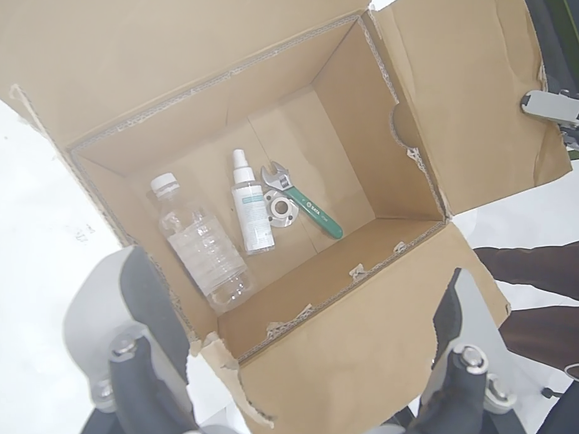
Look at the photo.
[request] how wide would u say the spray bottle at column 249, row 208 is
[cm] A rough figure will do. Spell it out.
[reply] Four centimetres
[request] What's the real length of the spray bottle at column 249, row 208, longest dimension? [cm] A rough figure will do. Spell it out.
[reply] Thirteen centimetres
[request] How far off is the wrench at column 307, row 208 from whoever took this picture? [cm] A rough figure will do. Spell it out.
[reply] Forty-two centimetres
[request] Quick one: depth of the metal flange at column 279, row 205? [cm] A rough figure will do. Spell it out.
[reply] Forty-two centimetres
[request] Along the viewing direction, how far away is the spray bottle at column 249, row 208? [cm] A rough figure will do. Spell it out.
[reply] Thirty-eight centimetres
